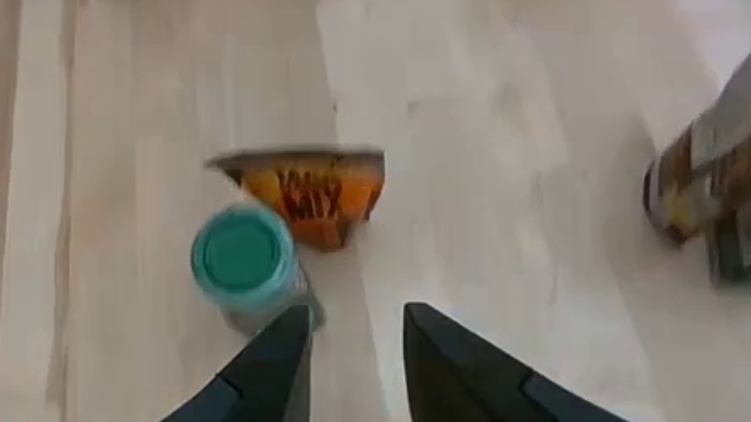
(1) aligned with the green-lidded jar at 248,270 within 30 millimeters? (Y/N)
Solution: N
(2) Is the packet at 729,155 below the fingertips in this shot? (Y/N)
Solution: N
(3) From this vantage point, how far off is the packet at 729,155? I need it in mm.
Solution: 254 millimeters
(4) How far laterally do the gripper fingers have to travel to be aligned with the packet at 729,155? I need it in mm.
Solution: right: 189 millimeters
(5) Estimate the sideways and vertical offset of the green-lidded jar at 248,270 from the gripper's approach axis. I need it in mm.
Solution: left: 32 millimeters; down: 39 millimeters
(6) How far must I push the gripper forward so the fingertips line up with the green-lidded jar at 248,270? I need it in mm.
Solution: 112 millimeters
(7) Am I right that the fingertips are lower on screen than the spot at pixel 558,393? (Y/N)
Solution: N
